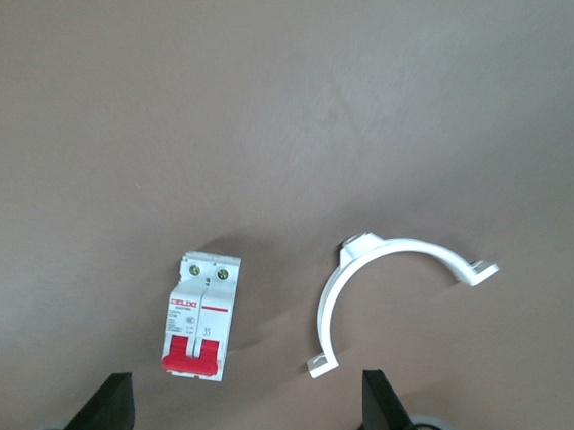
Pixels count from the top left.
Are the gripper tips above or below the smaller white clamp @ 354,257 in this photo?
The gripper tips appear below the smaller white clamp @ 354,257 in the photo.
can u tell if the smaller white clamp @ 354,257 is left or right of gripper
Right, I think.
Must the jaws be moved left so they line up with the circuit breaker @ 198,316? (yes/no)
Yes
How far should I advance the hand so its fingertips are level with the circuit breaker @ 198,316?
6.8 cm ahead.
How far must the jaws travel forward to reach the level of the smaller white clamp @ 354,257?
Close to 11.9 cm.
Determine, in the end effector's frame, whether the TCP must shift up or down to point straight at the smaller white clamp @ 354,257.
It's up in the gripper's frame.
